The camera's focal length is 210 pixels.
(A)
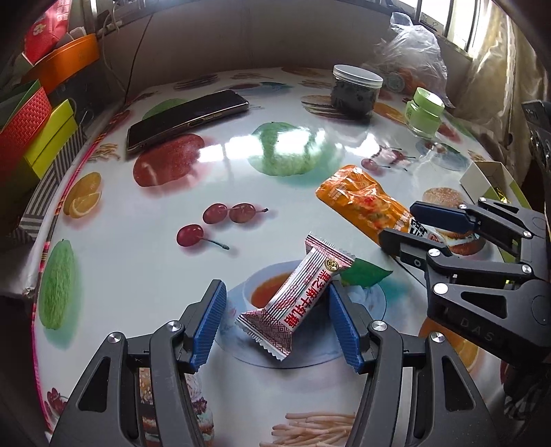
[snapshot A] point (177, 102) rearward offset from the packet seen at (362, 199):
4.7 inches
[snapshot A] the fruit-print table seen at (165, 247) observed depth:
5.5 inches
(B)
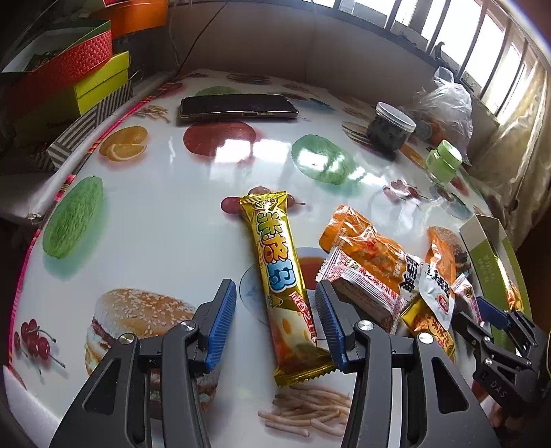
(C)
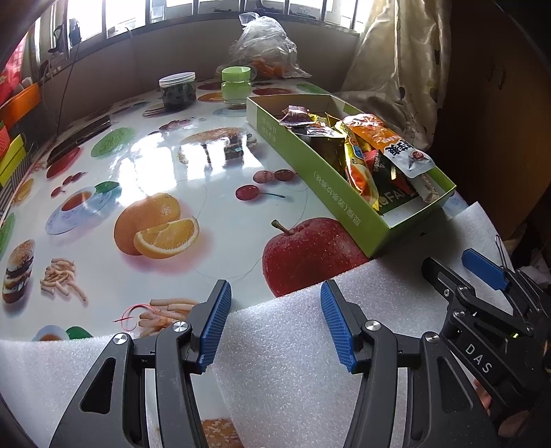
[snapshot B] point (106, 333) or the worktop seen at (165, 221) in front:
point (106, 333)
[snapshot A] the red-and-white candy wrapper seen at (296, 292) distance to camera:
4.2 inches
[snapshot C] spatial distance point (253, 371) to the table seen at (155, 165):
8.6 inches
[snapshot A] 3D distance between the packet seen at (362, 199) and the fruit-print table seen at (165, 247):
5.9 inches
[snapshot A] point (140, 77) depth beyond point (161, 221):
6.1 inches
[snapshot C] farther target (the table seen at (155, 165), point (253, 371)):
the table seen at (155, 165)
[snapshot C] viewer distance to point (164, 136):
9.5 inches
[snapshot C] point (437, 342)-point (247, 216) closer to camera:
point (437, 342)
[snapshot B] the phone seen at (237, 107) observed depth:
9.7 inches
